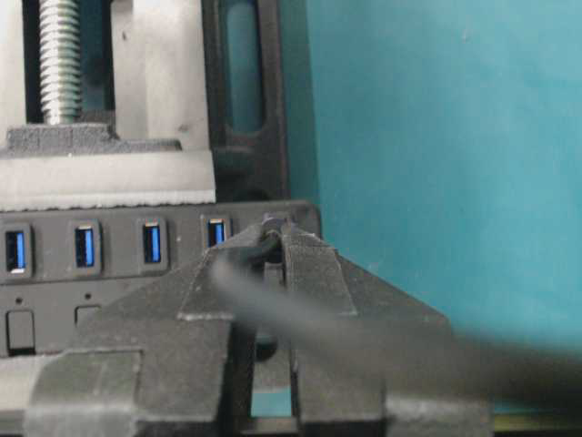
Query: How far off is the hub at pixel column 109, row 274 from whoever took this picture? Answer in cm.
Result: 18.6 centimetres
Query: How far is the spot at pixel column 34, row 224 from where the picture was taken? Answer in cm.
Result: 18.4 centimetres
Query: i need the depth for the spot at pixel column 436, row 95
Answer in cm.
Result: 26.1 centimetres
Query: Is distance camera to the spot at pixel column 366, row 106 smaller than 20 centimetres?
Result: No
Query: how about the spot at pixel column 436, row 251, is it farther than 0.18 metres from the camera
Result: Yes
